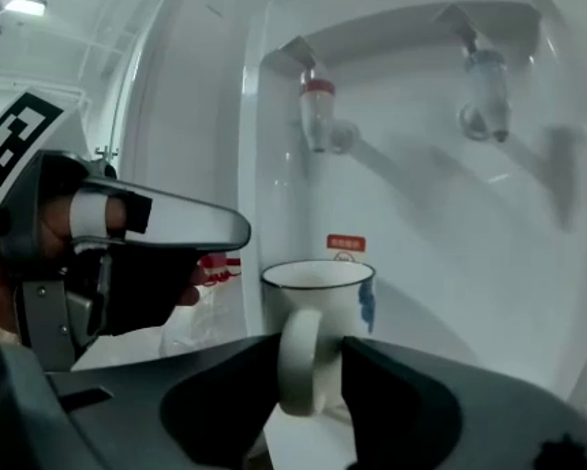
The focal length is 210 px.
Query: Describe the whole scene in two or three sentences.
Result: A white mug with a dark rim and a blue mark is held by its handle between dark gripper fingers, in front of a white water dispenser with two taps. On the left, a person's hand is partly visible in another gripper-like device with a black and white marker on it. The surroundings are mostly white, with a light overhead at the top left.
Query: Could you estimate how far point (478, 125) is from the camera?
Result: 99 millimeters
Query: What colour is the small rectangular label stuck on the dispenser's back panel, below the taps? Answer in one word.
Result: Red
Query: Estimate how far from the lens point (385, 247) is.
Result: 148 millimeters
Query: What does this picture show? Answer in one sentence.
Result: A gripper holds a white mug with a dark rim in front of a white water dispenser with two taps.
Query: Which is nearer to us in this shot, the point at (483, 96) or the red tap at (316, 109)?
Result: the point at (483, 96)
Query: How far is it from the red tap at (316, 109) over to point (199, 275)?
Result: 137 millimeters
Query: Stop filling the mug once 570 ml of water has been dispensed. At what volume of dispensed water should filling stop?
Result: 570 ml
